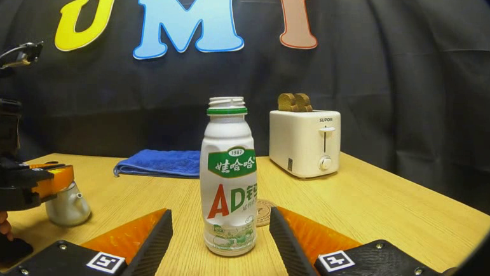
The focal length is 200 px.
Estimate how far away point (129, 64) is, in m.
0.599
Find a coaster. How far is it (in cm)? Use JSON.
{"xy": [264, 212], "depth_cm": 29.8}
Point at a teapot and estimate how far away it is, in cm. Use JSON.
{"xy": [68, 208], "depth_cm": 21.9}
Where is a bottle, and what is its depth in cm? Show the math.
Pixel: (229, 177)
Opposite edges: (199, 177), (257, 175)
Span in pixels = √((257 − 199)² + (177 − 175)²) = 58 px
Real span ≈ 5.5 cm
Distance = focal length × real span / span in pixels = 200 × 5.5 / 58 = 19.0 cm
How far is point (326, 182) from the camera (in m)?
0.393
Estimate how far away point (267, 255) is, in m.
0.190
